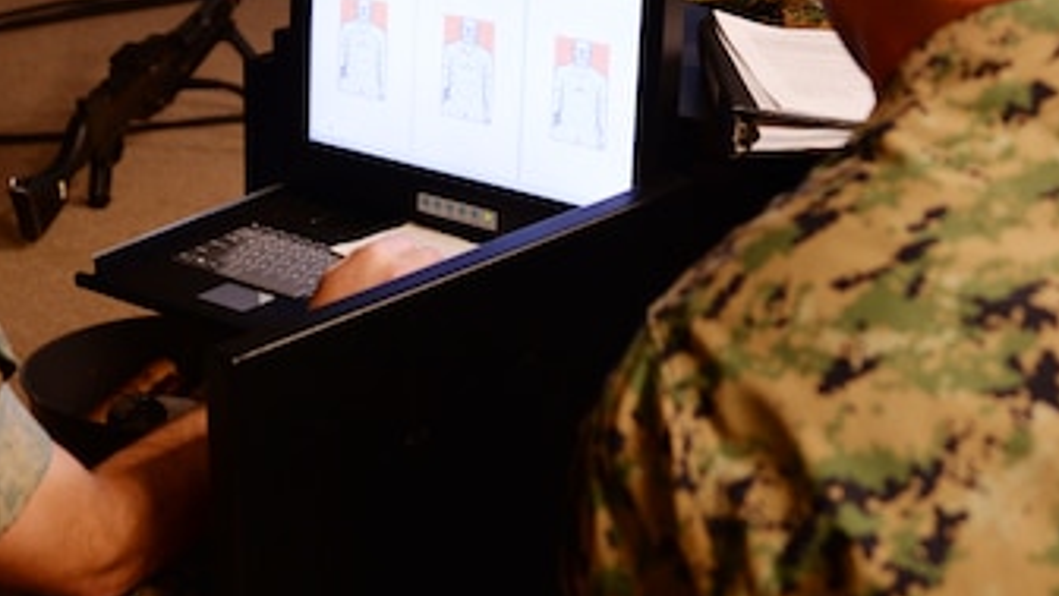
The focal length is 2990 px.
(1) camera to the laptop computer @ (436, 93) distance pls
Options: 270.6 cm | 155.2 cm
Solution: 270.6 cm
